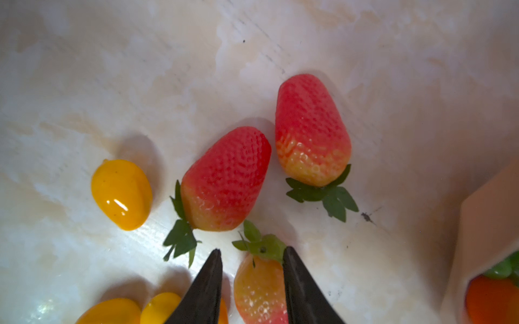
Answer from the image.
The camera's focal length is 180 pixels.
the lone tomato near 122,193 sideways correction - 7.0 cm left
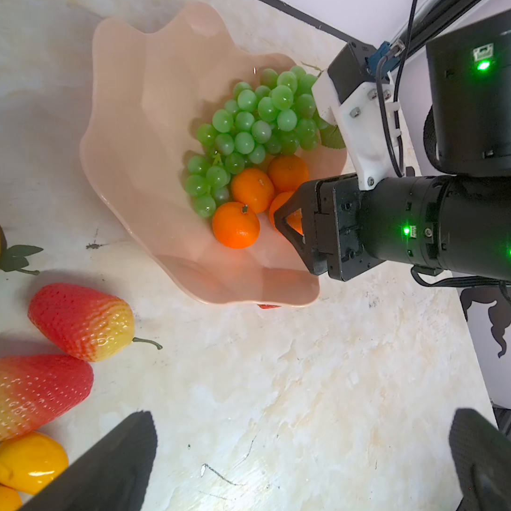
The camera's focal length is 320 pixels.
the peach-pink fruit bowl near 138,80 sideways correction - 12.7 cm left
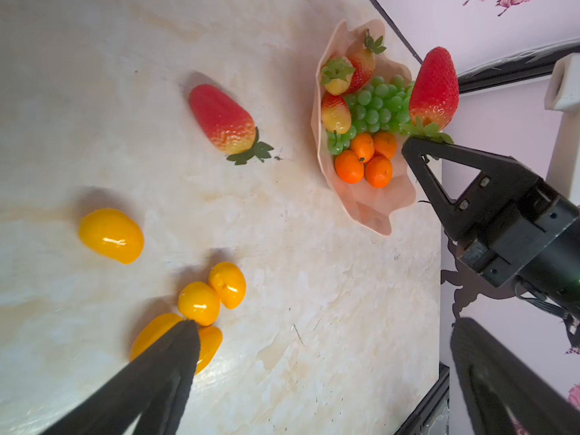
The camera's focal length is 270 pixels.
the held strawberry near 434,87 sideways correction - 8.3 cm right
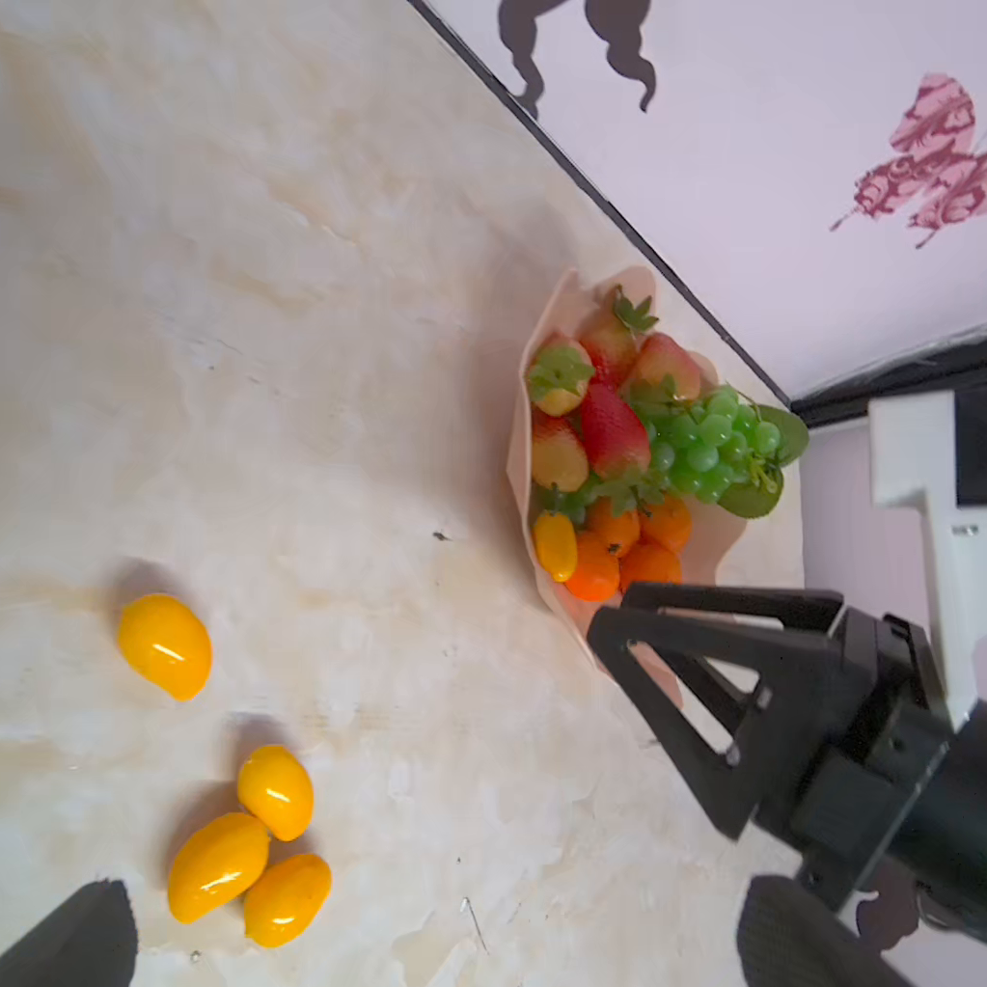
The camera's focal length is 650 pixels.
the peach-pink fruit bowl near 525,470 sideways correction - 5.1 cm right
